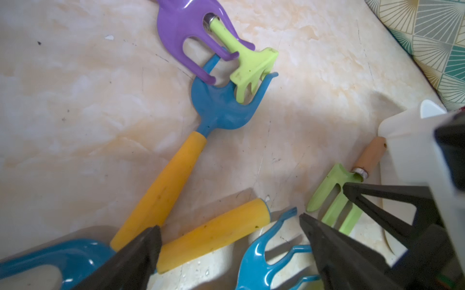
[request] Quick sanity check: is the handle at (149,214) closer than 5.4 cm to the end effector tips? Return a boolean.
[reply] false
